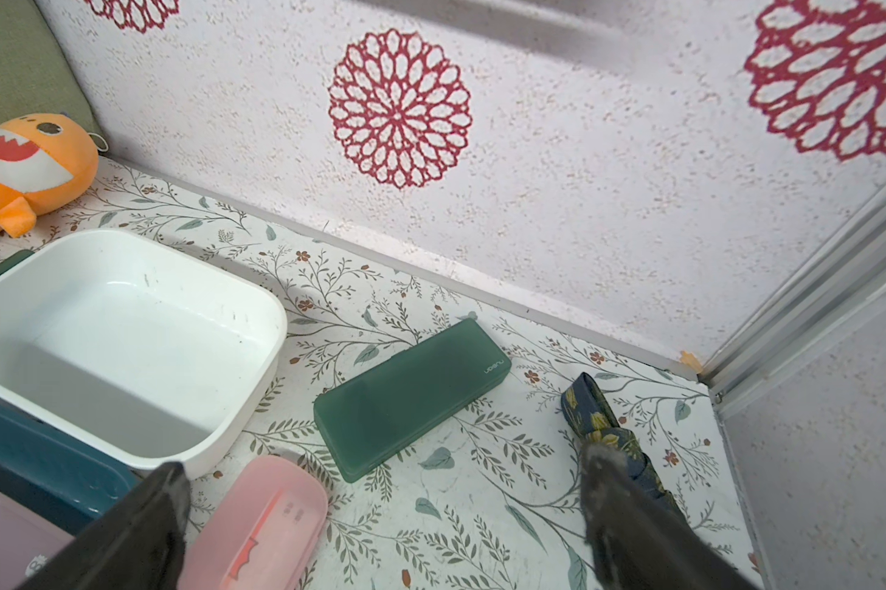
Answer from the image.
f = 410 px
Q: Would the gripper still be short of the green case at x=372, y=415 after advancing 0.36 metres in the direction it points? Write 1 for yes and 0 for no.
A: 0
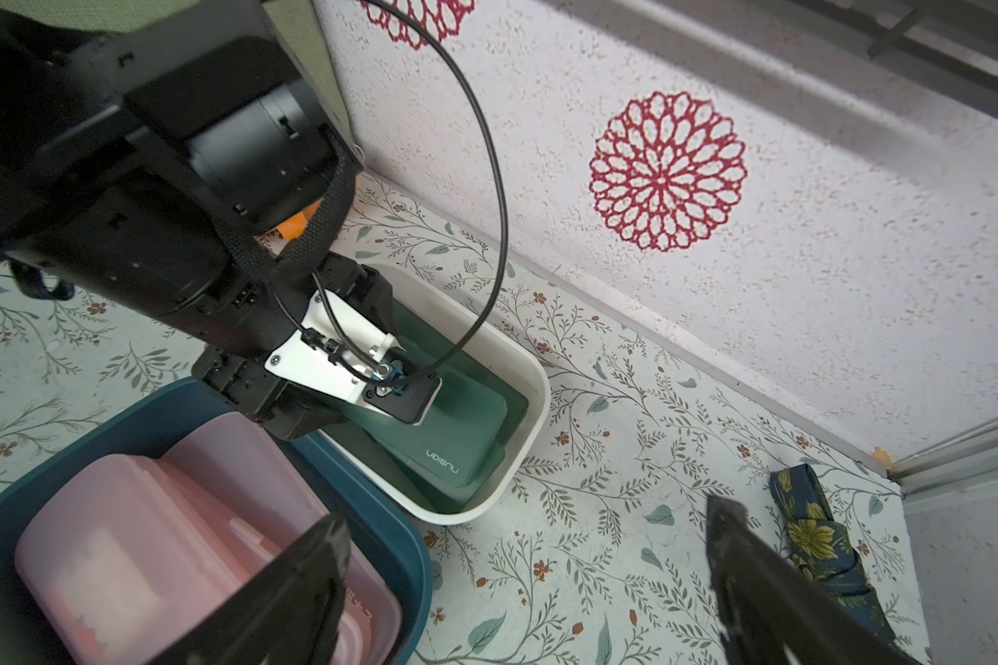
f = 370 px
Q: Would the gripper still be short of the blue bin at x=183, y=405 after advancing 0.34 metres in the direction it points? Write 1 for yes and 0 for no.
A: 0
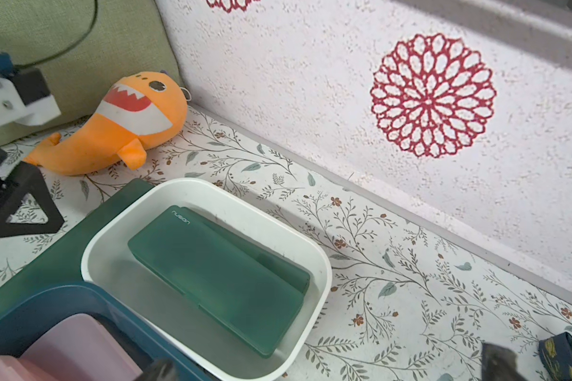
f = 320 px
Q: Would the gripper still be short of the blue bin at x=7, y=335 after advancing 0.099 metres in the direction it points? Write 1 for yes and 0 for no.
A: 1
